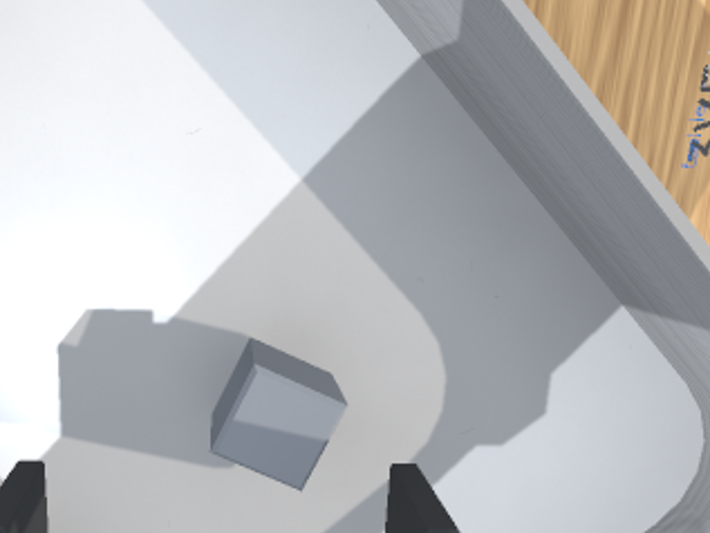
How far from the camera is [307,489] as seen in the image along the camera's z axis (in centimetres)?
17.0

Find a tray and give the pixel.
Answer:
(146,184)

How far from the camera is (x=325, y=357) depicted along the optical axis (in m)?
0.165

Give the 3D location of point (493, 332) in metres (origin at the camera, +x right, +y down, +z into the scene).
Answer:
(0.036, 0.018, 0.173)

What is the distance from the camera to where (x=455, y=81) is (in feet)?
0.499

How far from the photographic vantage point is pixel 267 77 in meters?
0.149

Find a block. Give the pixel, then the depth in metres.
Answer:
(276, 415), 0.139 metres

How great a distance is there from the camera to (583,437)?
0.184 meters

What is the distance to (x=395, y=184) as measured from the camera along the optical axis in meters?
0.161

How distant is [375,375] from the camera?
0.168 m

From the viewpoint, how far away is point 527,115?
0.137m
